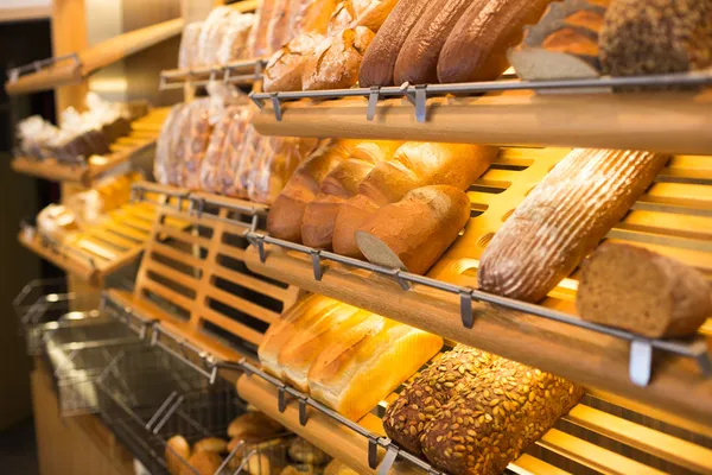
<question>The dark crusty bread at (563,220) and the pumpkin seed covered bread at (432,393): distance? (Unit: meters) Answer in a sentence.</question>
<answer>In the real scene, the dark crusty bread at (563,220) and the pumpkin seed covered bread at (432,393) are separated by 0.32 m, point to point.</answer>
